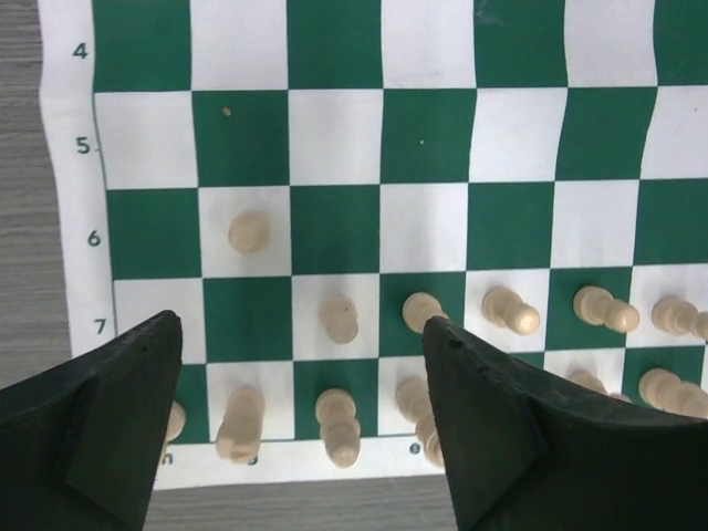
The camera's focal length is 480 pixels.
The z-distance from the camera to the spot at x=113, y=53 is 17.5 cm.
The Euclidean distance from the spot at x=126, y=316 to the spot at x=79, y=262 measures 2.9 cm.
Measured from the camera, the spot at x=126, y=316 is 19.1 cm away.
The depth at the spot at x=320, y=102 is 18.9 cm.
From the viewpoint of this photo, the spot at x=295, y=341 is 20.2 cm away.
